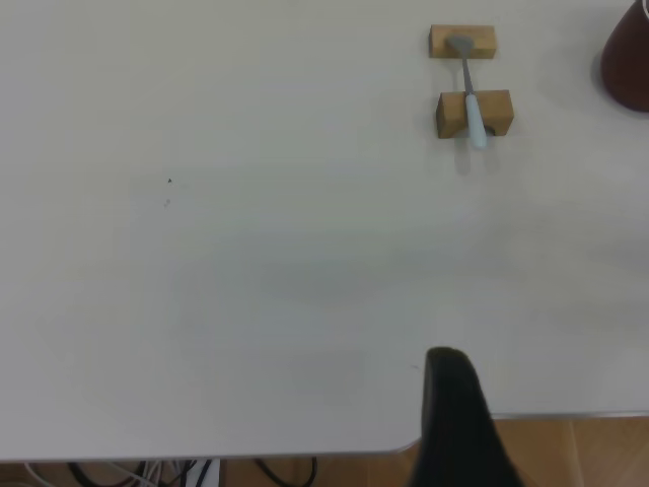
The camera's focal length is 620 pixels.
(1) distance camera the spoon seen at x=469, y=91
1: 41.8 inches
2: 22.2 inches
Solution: 2
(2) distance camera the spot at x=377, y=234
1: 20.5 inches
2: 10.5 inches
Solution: 1
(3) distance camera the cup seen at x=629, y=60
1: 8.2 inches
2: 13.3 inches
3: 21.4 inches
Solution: 3
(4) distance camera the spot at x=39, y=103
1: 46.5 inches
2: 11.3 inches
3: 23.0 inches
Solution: 3
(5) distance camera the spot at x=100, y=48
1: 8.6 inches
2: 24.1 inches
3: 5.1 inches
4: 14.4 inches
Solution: 2
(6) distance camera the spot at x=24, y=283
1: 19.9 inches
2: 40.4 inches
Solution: 1
